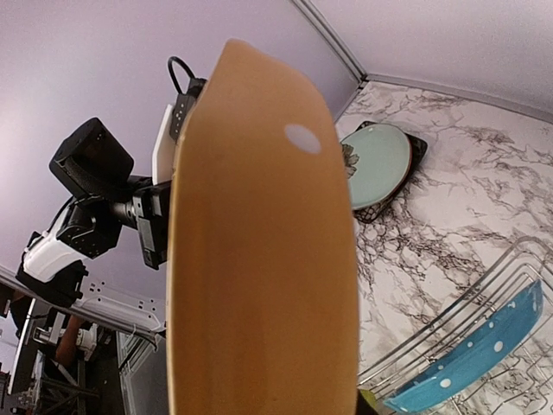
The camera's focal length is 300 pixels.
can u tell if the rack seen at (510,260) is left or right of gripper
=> My answer: right.
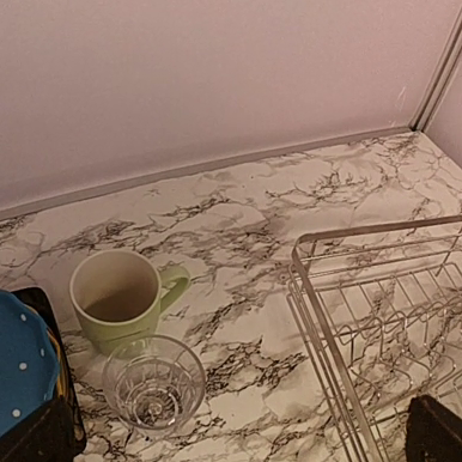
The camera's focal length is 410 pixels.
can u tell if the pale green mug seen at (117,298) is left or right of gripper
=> My answer: left.
